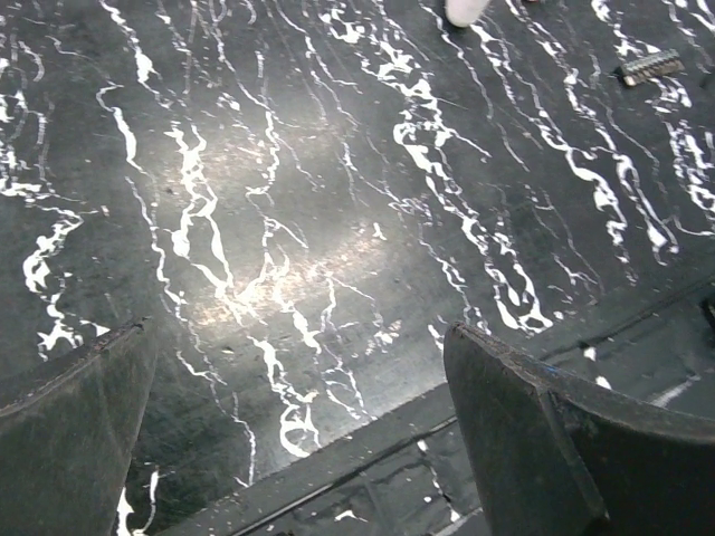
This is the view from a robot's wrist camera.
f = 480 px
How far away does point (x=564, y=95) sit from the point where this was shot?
About 498 mm

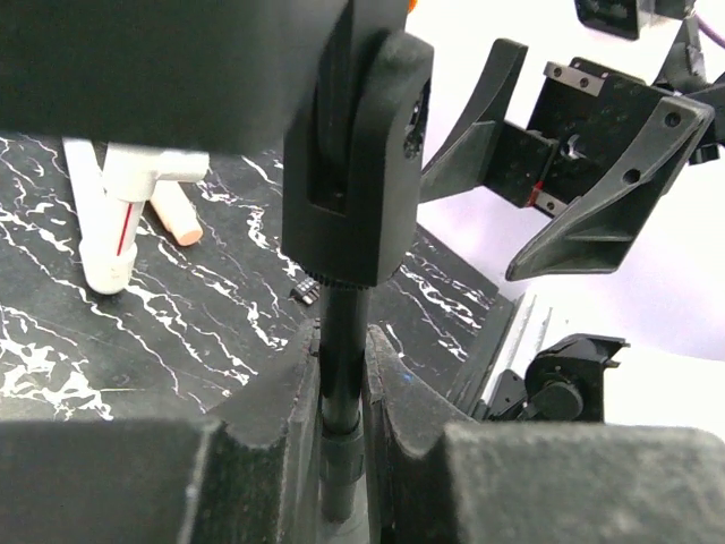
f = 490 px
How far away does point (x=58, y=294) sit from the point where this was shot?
About 377 mm

